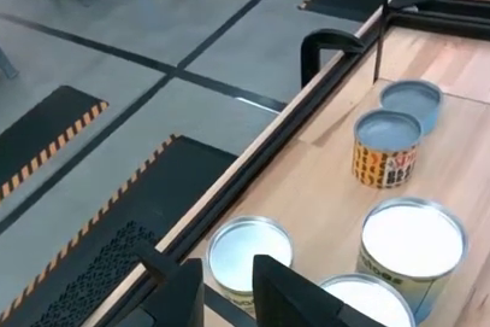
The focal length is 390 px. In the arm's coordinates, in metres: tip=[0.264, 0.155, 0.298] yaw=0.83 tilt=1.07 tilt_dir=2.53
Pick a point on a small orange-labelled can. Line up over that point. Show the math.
Small orange-labelled can: pixel (388, 155)
Spot straight below the gripper: below the picture
Error right in the picture ≈ 0.144 m
Error up in the picture ≈ 0.234 m
Picture right, in the arm's axes = (cos(yaw), sin(yaw)) = (cos(0.83), sin(0.83)) = (0.675, 0.738)
Picture up, in the arm's axes = (-sin(yaw), cos(yaw)) = (-0.738, 0.675)
Move = error right × picture right + error up × picture up = 0.144 × (0.675, 0.738) + 0.234 × (-0.738, 0.675) = (-0.075, 0.264) m
New position = tip + move = (0.264, 0.155) + (-0.075, 0.264) = (0.189, 0.419) m
Length of the move = √((-0.075)² + 0.264²) = 0.274 m
Lined up already (within 0.02 m)? 0.274 ≥ 0.02, so no
